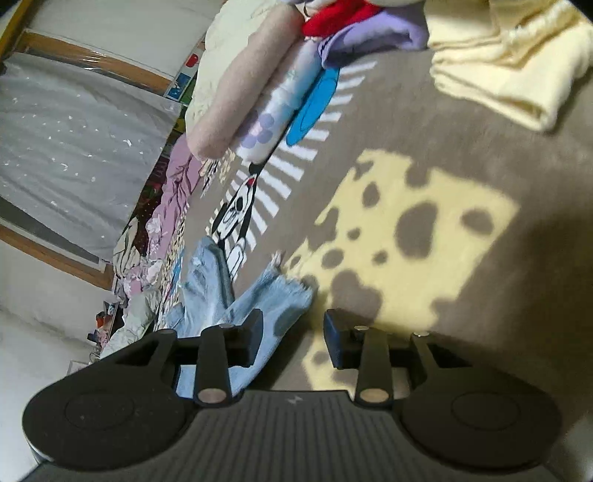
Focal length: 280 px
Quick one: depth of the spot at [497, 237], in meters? 0.090 meters
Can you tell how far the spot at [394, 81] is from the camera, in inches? 7.5 inches
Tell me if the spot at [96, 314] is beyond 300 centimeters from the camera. no
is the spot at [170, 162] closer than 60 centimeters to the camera no
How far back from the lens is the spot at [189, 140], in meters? 0.338 meters
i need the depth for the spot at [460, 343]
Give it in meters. 0.089 meters
